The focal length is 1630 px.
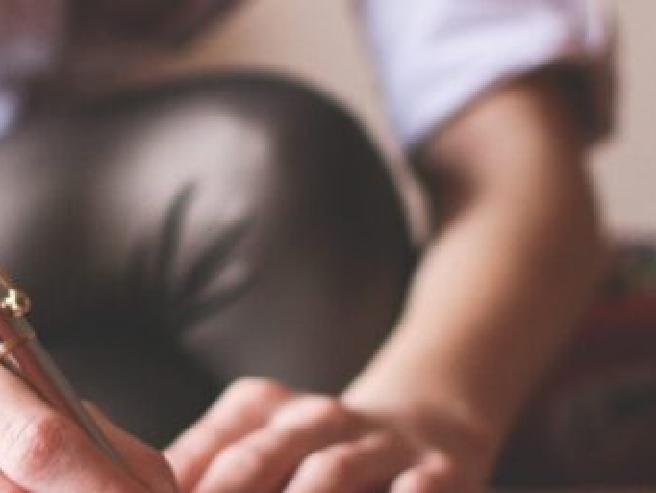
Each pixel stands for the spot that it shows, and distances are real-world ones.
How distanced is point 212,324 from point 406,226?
77mm

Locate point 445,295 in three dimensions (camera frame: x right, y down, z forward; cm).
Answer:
(4, 2, 52)

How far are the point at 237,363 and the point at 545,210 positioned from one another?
124mm

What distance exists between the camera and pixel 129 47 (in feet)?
2.14

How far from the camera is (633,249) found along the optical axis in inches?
39.1

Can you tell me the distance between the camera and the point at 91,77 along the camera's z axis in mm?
642

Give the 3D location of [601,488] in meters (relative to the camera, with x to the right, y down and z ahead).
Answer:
(0.14, 0.12, 0.86)

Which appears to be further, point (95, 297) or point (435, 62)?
point (435, 62)

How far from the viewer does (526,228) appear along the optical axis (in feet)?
1.84

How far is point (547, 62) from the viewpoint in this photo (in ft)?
2.03

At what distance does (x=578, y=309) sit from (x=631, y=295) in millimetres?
299

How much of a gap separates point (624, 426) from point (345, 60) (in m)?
0.76

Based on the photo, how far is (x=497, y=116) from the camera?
0.61 metres

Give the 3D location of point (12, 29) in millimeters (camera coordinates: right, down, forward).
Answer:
(-116, -80, 594)

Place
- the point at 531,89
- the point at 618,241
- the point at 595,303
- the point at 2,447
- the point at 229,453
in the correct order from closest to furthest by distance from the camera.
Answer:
the point at 2,447 → the point at 229,453 → the point at 531,89 → the point at 595,303 → the point at 618,241

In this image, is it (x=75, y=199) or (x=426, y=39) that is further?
(x=426, y=39)

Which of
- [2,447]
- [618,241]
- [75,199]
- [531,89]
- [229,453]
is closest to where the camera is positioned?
[2,447]

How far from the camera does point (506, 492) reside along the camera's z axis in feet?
2.93

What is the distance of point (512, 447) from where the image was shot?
0.89m

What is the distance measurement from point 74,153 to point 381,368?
0.43 feet

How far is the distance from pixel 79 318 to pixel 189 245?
1.8 inches

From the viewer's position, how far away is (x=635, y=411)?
88cm
